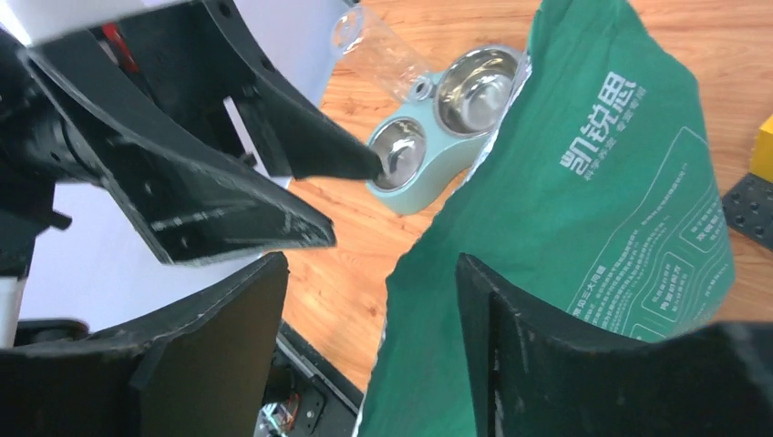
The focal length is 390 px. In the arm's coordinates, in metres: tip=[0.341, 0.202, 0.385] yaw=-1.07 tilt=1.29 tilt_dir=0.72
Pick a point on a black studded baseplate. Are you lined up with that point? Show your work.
Black studded baseplate: at (747, 200)
Going straight down, the gripper lands at: (588, 319)
Gap right in the picture ≈ 0.154 m
Gap up in the picture ≈ 0.097 m
Picture right, in the arm's axes = (cos(yaw), sin(yaw)) = (cos(-1.07), sin(-1.07)) = (0.480, -0.877)
Picture up, in the arm's axes = (-sin(yaw), cos(yaw)) = (0.877, 0.480)
Move = gap right × picture right + gap up × picture up = 0.154 × (0.480, -0.877) + 0.097 × (0.877, 0.480) = (0.159, -0.088) m
New position = tip + move = (0.341, 0.202) + (0.159, -0.088) = (0.500, 0.114) m
Length of the move = √(0.159² + (-0.088)²) = 0.182 m
Lined up (within 0.02 m)? 0.182 ≥ 0.02, so no
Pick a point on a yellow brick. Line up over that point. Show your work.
Yellow brick: at (760, 167)
Going straight down, the gripper lands at: (588, 319)
Gap right in the picture ≈ 0.165 m
Gap up in the picture ≈ 0.117 m
Picture right, in the arm's axes = (cos(yaw), sin(yaw)) = (cos(-1.07), sin(-1.07)) = (0.480, -0.877)
Picture up, in the arm's axes = (-sin(yaw), cos(yaw)) = (0.877, 0.480)
Move = gap right × picture right + gap up × picture up = 0.165 × (0.480, -0.877) + 0.117 × (0.877, 0.480) = (0.182, -0.089) m
New position = tip + move = (0.341, 0.202) + (0.182, -0.089) = (0.523, 0.113) m
Length of the move = √(0.182² + (-0.089)²) = 0.203 m
Lined up already (within 0.02 m)? 0.203 ≥ 0.02, so no
